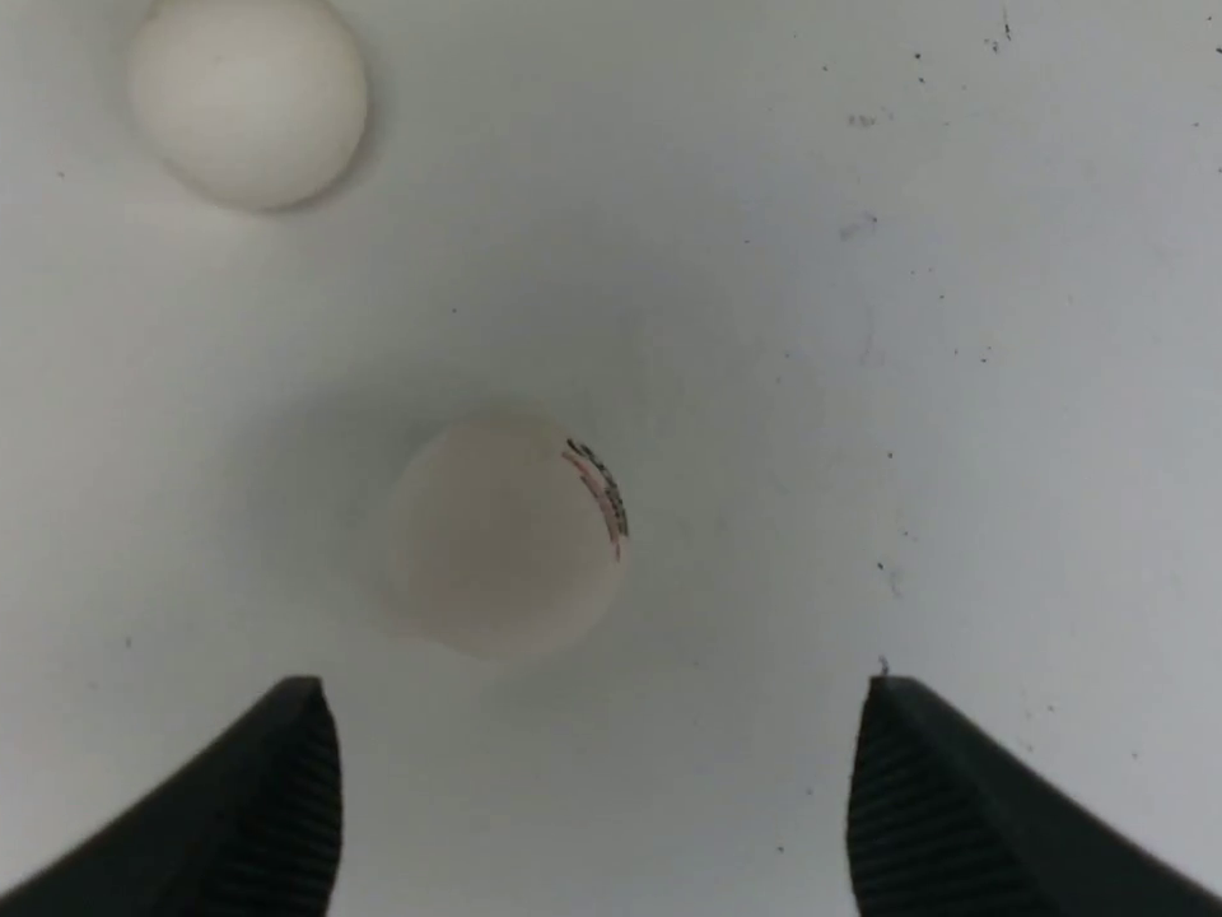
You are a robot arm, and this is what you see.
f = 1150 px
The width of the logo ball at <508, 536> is 4.7 cm.
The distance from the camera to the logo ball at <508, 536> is 21.3 cm.
